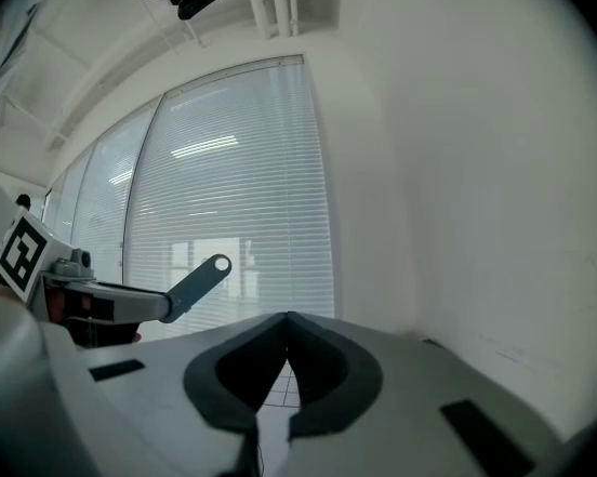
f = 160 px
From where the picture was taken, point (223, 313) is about 57.0 centimeters away.
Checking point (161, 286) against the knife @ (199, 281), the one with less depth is the knife @ (199, 281).
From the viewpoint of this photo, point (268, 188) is 61.8 centimeters away.
